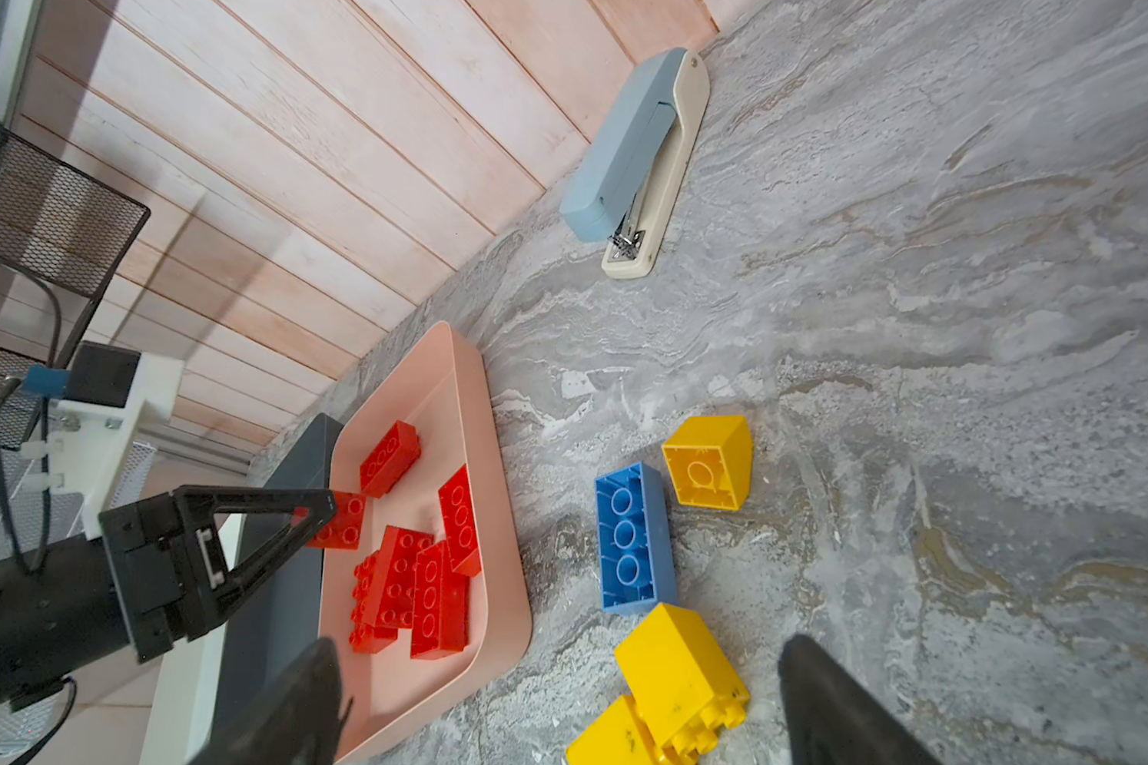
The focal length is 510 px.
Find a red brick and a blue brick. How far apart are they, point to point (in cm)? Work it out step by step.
Red brick: pixel (343, 521), depth ~ 32.4 cm
Blue brick: pixel (627, 534), depth ~ 26.3 cm
Offset across the image ~ 17.0 cm
Depth offset = 32.4 - 26.3 = 6.1 cm
Straight-line distance = sqrt(offset across the image**2 + depth offset**2) = sqrt(17.0**2 + 6.1**2) = 18.1 cm
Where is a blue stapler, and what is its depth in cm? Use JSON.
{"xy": [635, 158], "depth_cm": 33.0}
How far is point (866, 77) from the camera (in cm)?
28.7
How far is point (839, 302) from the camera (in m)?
0.249
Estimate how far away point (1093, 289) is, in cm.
18.5
